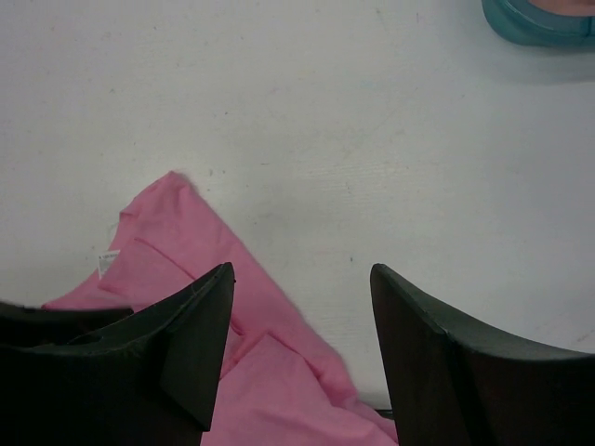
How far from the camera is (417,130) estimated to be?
391mm

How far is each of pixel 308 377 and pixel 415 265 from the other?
170mm

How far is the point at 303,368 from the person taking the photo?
40.3cm

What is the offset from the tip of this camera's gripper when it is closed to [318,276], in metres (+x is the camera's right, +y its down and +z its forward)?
(0.016, 0.034, 0.253)

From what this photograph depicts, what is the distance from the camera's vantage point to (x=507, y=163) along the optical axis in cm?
38.0

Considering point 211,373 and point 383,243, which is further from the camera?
point 383,243

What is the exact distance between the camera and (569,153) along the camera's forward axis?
1.222 feet

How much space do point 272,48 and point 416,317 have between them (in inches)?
15.59

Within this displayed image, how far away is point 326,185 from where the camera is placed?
40.2 centimetres

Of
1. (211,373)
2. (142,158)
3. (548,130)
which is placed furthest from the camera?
(142,158)

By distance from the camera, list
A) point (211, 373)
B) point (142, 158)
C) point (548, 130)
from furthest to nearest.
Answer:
point (142, 158), point (548, 130), point (211, 373)

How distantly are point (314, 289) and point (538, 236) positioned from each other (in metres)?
0.241

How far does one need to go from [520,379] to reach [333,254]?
35.3 cm

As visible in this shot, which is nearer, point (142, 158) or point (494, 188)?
point (494, 188)

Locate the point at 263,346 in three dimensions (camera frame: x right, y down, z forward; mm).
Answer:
(-46, 131, 408)

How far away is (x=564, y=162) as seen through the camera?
373mm

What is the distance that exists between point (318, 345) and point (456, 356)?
1.153ft

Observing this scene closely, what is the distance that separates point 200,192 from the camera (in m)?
0.419

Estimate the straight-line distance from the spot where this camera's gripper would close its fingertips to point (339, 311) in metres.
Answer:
0.263

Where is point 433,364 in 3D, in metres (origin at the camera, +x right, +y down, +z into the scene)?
(0.027, 0.029, 0.077)

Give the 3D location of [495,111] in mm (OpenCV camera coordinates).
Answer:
(200, -123, 381)

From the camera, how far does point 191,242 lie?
41.8 centimetres

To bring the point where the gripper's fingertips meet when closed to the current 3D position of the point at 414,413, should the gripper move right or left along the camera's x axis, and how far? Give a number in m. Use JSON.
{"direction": "right", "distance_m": 0.029}

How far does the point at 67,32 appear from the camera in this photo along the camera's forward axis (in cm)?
44.0

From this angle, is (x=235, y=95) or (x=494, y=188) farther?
(x=235, y=95)

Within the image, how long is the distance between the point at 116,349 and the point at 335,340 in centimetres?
35.7

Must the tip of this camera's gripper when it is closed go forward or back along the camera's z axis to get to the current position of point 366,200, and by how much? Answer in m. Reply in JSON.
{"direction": "forward", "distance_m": 0.247}
